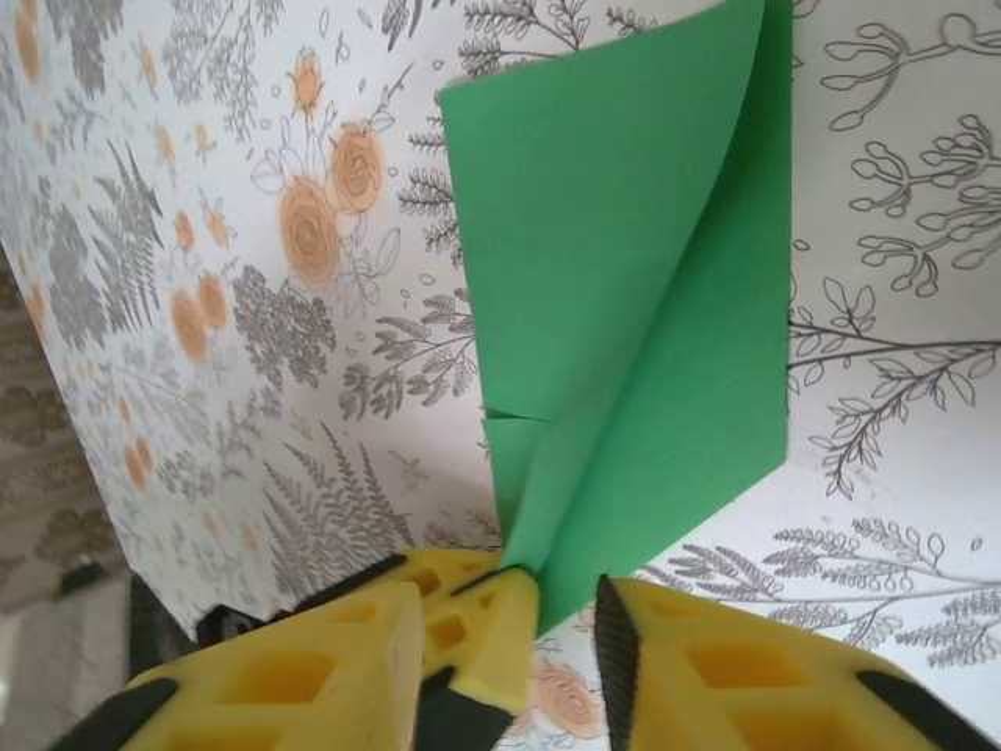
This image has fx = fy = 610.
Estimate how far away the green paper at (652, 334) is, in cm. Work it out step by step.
True size ≈ 12.4 cm
Edges: (613, 43), (680, 536)
Size in the image = √((680 − 613)² + (536 − 43)²) = 498 px
Distance from the camera = focal length × true size / size in the image = 610 × 12.4 / 498 = 15.2 cm
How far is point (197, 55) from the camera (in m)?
0.262
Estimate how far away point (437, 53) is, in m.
0.175
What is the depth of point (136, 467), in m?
0.485
